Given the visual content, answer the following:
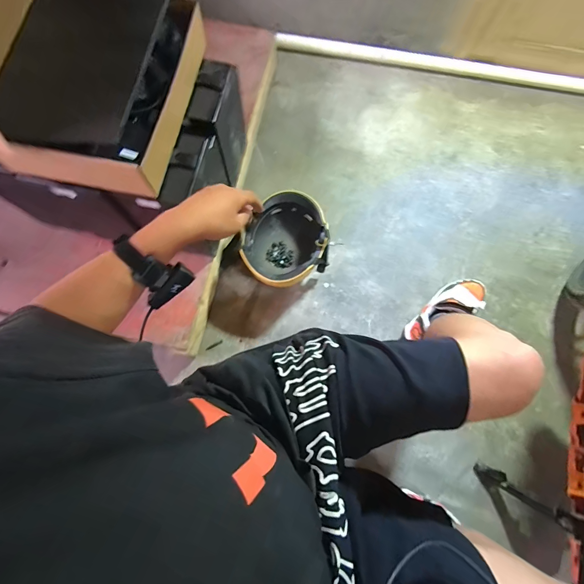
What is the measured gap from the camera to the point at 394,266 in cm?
91.9

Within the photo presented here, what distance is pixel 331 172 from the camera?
99.1 cm

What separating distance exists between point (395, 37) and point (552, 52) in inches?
22.83

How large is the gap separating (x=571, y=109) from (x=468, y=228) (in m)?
0.698

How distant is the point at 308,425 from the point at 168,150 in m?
0.505

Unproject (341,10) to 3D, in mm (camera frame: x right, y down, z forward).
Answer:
(167, -949, 1067)

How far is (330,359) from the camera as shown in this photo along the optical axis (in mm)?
444

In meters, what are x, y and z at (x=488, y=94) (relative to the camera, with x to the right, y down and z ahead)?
(0.706, -0.711, 1.138)

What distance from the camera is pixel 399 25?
107.8 cm

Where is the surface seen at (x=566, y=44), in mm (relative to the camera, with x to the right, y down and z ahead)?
(967, -874, 1115)

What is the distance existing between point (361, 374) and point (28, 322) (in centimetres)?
35.6

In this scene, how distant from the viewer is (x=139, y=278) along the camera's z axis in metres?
0.381

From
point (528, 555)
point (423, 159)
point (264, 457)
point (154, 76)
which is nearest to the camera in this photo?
point (264, 457)

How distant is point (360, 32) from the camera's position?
111.1cm

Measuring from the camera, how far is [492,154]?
103.3cm

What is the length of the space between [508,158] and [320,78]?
68.9cm

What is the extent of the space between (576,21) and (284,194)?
1.200m

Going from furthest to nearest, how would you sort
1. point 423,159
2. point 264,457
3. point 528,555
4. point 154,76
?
1. point 423,159
2. point 528,555
3. point 154,76
4. point 264,457

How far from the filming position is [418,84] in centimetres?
112.3

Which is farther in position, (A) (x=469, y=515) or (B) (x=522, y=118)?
(B) (x=522, y=118)

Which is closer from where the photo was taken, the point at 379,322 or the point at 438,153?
the point at 379,322

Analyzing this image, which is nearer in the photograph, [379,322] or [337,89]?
[379,322]

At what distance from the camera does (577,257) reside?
942 millimetres
